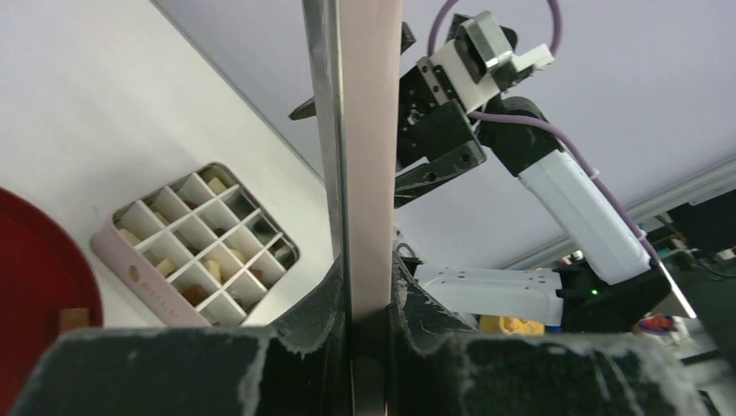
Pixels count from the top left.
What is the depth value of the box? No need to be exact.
The depth is 45 cm.
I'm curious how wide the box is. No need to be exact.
I'd estimate 18 cm.
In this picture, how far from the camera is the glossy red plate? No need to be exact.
Close to 35 cm.
